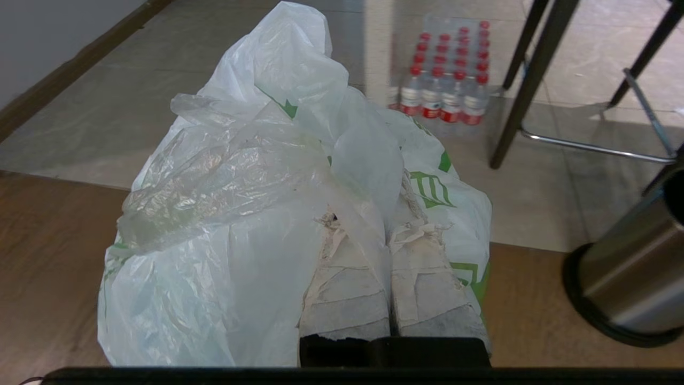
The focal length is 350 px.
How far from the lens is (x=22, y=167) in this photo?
1.10 meters

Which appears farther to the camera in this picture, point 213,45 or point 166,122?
point 213,45

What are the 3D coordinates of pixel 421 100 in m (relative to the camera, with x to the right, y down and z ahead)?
(0.239, -0.284, 1.029)

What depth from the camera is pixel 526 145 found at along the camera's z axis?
41.66 inches

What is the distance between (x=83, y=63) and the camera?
1456mm

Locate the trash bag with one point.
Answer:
(256, 176)

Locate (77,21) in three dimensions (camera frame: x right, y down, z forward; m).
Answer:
(-1.098, -0.726, 1.418)

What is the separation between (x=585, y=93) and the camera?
1213 millimetres

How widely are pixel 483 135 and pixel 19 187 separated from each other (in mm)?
1449

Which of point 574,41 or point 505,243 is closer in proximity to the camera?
point 505,243

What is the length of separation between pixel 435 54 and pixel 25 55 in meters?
1.45

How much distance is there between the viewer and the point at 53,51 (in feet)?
4.39

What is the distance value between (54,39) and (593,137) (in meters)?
1.98

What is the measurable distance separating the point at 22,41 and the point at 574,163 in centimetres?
190.2

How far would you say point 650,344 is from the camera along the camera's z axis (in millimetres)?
669

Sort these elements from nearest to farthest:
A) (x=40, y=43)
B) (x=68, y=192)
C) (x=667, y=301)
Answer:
(x=667, y=301) < (x=68, y=192) < (x=40, y=43)

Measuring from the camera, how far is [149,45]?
159.0 centimetres

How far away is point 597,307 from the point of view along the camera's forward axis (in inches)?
27.66
